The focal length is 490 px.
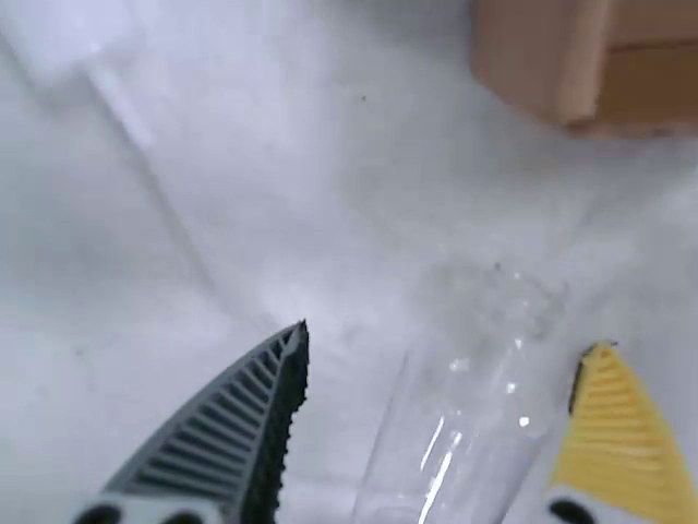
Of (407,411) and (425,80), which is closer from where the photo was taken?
(425,80)

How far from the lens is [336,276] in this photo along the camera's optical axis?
13.5 cm

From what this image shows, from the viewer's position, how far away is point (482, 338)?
0.144 meters

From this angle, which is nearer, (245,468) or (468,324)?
(245,468)

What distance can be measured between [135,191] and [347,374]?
3.11 inches

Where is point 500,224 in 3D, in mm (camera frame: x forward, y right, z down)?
(127, 38, -10)

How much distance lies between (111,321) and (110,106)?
61 millimetres

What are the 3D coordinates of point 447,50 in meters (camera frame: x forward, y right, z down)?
(0.108, 0.021, -0.047)

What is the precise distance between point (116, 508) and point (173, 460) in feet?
0.039

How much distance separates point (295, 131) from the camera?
11.6 centimetres

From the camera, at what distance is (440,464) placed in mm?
159

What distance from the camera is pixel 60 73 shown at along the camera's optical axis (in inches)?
4.36

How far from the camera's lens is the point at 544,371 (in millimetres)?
150

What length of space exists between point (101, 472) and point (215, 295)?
88 mm

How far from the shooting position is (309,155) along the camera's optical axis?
0.390 ft

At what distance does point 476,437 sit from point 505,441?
11 mm

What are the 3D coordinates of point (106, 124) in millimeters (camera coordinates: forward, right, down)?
(116, -58, -33)

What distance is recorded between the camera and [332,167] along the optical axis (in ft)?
0.395

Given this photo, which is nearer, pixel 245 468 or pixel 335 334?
pixel 245 468

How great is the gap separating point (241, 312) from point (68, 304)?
49 mm

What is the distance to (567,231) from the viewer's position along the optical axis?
0.129 metres
